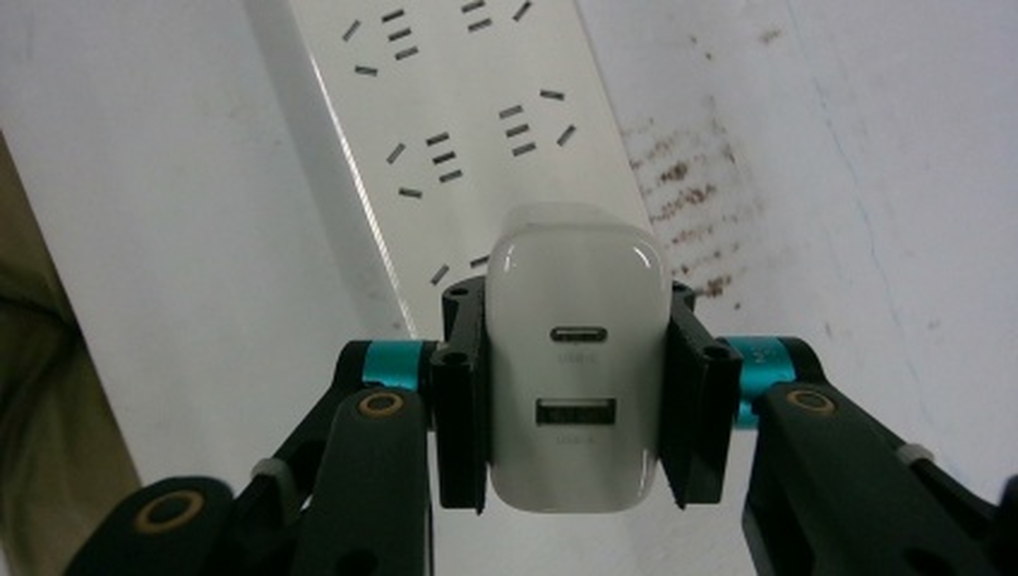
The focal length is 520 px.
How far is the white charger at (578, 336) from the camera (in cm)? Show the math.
True size ≈ 5.2 cm
Endpoints: (578, 222), (578, 512)
Size in the image = 512 − 222 = 290 px
Distance = focal length × true size / size in the image = 520 × 5.2 / 290 = 9.3 cm
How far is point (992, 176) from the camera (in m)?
0.192
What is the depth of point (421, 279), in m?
0.172
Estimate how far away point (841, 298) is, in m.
0.196
